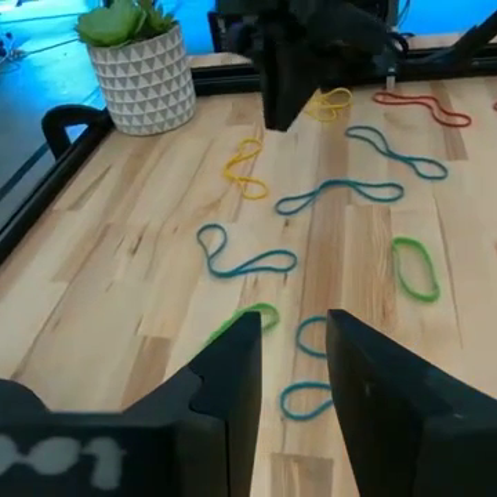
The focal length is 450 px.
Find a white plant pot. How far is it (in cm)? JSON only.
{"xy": [141, 69], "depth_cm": 59.0}
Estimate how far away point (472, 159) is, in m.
0.49
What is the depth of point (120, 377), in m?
0.35
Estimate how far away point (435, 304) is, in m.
0.36
